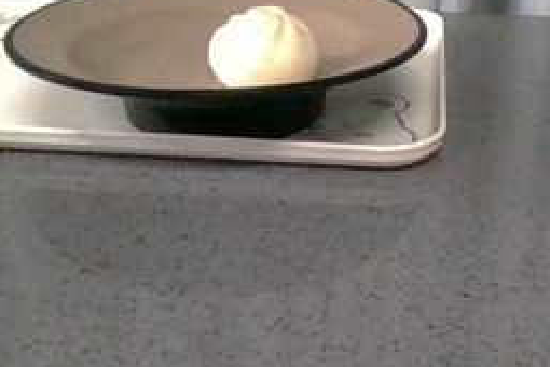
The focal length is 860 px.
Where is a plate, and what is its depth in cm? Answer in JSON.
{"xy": [128, 42], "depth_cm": 50.6}
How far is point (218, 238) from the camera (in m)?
0.373
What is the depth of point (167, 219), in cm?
38.8
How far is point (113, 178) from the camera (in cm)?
42.2
